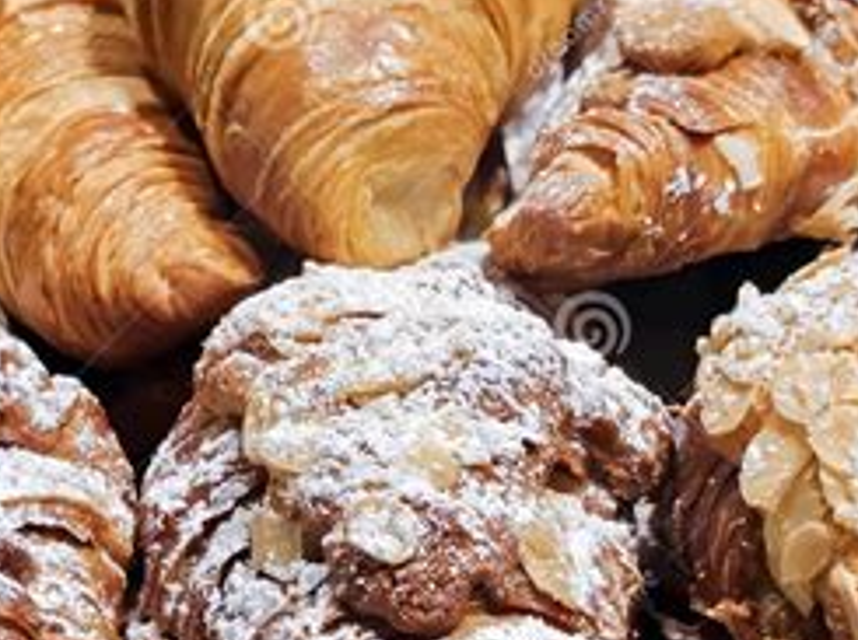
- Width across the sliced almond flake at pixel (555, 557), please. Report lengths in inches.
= 0.4
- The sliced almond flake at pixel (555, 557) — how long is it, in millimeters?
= 19
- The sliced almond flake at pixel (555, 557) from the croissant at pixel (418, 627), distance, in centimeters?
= 3.6
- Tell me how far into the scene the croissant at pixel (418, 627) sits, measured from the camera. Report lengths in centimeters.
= 68.9
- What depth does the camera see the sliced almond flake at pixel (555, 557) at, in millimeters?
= 713
